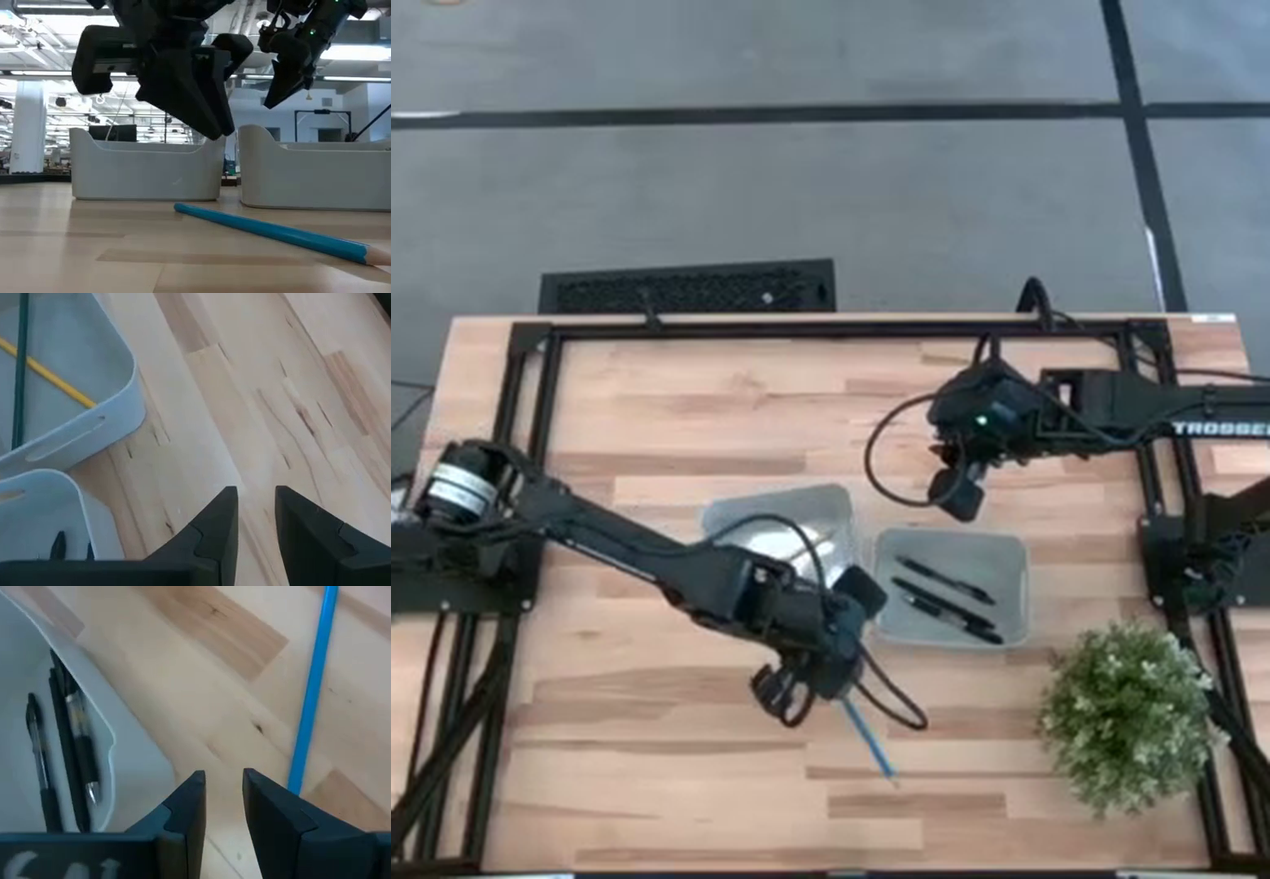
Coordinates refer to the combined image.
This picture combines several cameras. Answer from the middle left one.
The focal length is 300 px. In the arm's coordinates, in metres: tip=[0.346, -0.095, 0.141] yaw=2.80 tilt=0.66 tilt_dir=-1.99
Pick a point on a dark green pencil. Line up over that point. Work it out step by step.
Dark green pencil: pixel (19, 368)
Where the gripper would land: (228, 519)
Gap right in the picture ≈ -0.197 m
Gap up in the picture ≈ 0.136 m
Picture right, in the arm's axes = (cos(yaw), sin(yaw)) = (cos(2.80), sin(2.80)) = (-0.942, 0.335)
Picture up, in the arm's axes = (-sin(yaw), cos(yaw)) = (-0.335, -0.942)
Move = gap right · picture right + gap up · picture up = -0.197 · (-0.942, 0.335) + 0.136 · (-0.335, -0.942) = (0.140, -0.194) m
Goal = tip + move = (0.346, -0.095) + (0.140, -0.194) = (0.486, -0.289) m
Distance to move = √(0.140² + (-0.194)²) = 0.239 m
Already lined up (within 0.02 m)? 0.239 ≥ 0.02, so no
